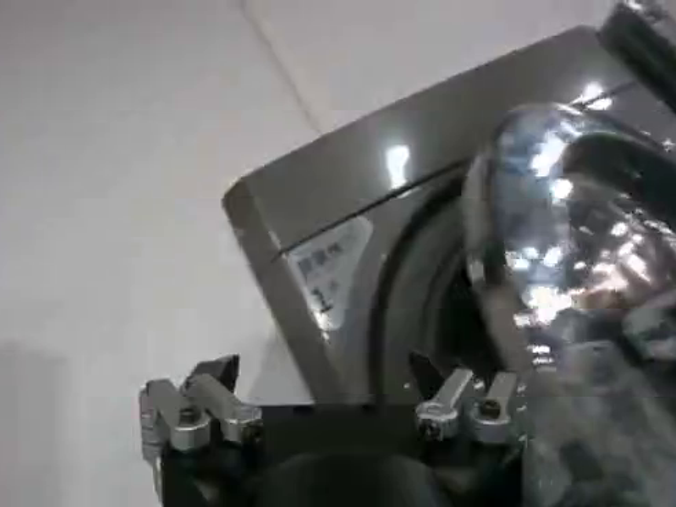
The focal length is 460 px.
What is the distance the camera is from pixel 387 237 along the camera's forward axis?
0.632 metres

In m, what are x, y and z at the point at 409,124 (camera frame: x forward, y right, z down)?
(0.692, 0.106, -0.193)

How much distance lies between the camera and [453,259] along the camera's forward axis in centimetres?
62.5

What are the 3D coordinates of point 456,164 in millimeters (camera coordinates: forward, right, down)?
(668, 169, -128)

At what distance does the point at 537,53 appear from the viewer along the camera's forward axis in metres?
0.741

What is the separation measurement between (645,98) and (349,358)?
1.927 ft

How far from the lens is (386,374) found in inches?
22.83

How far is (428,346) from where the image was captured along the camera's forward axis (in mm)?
593

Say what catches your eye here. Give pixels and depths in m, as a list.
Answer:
- dryer [321, 208]: 0.650 m

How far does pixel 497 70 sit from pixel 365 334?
463 mm

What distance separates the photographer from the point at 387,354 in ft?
1.921

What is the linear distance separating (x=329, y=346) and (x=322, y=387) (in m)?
0.058

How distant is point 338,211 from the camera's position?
64.8cm

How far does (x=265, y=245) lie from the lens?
25.52 inches

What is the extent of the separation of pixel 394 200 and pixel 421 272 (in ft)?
0.369
